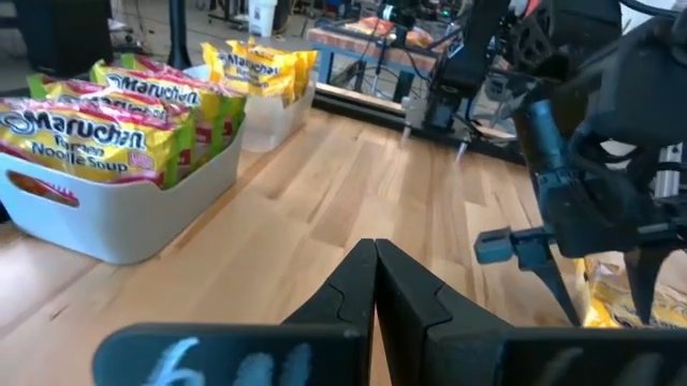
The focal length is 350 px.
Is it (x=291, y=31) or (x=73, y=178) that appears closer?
(x=73, y=178)

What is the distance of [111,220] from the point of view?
0.805 ft

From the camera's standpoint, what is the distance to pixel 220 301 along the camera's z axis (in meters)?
0.266

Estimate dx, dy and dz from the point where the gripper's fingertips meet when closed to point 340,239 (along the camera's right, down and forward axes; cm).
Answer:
(-1.5, 2.6, 25.0)

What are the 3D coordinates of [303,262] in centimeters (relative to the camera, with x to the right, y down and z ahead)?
(-3.9, 6.1, 32.1)

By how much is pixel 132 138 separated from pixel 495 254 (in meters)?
0.311

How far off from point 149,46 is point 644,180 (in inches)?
168.11

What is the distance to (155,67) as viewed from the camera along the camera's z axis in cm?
37.1

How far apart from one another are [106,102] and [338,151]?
12.37 inches

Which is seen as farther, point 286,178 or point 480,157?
point 480,157

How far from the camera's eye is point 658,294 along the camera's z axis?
0.328 meters

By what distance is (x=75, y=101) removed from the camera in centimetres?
25.6

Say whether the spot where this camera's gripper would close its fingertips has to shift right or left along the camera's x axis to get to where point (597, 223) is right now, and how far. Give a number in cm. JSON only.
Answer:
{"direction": "right", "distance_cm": 17.0}

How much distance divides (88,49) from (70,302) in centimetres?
344.6

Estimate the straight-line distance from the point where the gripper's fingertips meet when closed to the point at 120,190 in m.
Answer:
0.206

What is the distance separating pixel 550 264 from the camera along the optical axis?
30.0cm

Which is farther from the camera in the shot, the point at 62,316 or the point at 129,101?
the point at 129,101

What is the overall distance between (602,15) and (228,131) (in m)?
0.358

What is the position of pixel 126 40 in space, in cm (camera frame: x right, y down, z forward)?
(-226.5, -161.1, 354.7)

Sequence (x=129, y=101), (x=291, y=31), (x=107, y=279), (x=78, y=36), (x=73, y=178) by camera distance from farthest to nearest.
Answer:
(x=291, y=31) → (x=78, y=36) → (x=129, y=101) → (x=107, y=279) → (x=73, y=178)

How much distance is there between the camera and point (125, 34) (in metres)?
3.643

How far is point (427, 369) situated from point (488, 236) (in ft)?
0.946

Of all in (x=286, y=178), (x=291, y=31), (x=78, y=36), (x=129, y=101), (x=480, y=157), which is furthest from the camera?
(x=291, y=31)

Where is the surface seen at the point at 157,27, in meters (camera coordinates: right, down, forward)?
(-2.213, -1.985, 4.041)

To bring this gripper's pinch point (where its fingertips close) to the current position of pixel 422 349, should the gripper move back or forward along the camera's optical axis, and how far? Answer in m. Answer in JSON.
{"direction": "back", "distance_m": 0.047}

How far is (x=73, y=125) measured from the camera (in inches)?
9.53

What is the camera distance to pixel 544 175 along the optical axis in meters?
0.281
